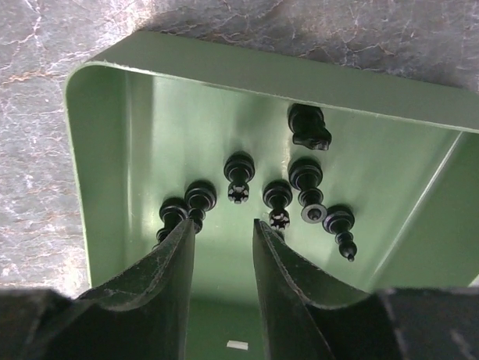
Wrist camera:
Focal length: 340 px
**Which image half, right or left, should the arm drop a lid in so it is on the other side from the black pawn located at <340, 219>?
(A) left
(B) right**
A

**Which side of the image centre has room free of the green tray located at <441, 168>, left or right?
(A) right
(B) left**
B

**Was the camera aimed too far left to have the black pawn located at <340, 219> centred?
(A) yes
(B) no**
A

